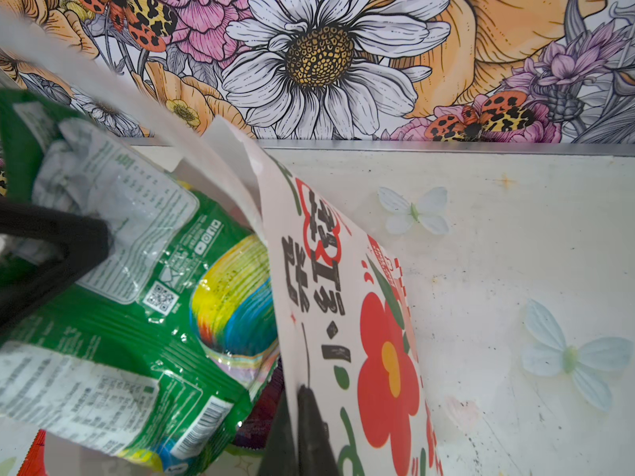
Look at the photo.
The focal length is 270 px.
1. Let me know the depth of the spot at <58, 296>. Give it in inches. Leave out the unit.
3.5
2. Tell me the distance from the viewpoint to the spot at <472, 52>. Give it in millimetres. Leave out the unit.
384
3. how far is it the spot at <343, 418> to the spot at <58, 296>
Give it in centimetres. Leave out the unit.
11.6
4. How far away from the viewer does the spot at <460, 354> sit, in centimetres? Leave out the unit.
33.1
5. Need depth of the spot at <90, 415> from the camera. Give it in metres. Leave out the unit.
0.095
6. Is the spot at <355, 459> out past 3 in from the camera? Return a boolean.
true
